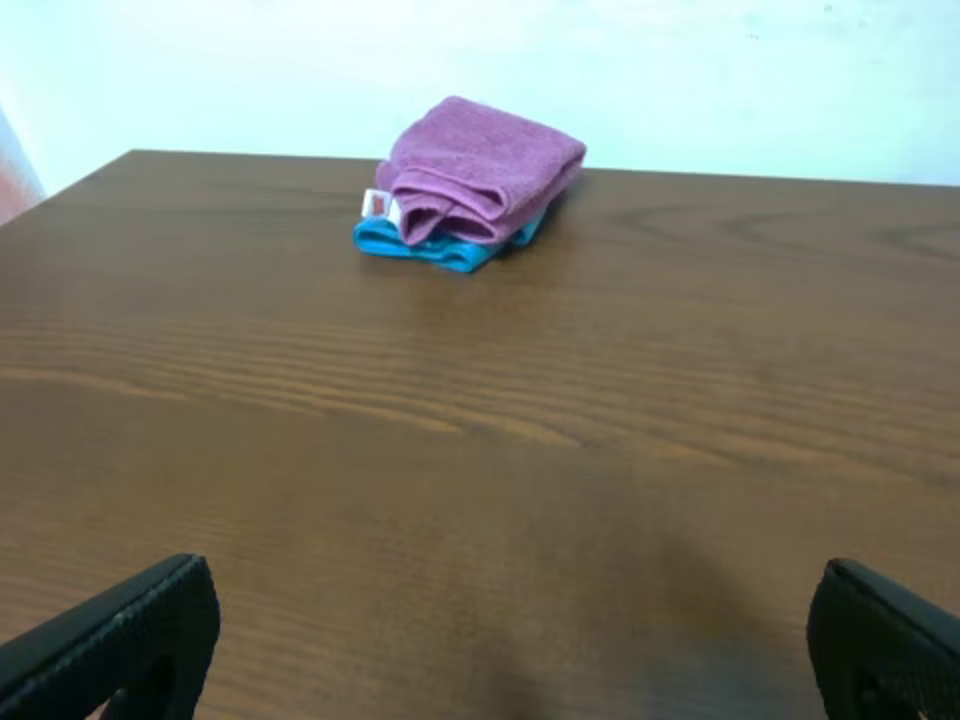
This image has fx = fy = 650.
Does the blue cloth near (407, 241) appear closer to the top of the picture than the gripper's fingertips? yes
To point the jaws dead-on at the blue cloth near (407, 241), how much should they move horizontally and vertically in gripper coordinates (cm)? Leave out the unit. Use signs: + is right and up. (-7.2, -5.3)
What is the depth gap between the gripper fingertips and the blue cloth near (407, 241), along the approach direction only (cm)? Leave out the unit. 37.7
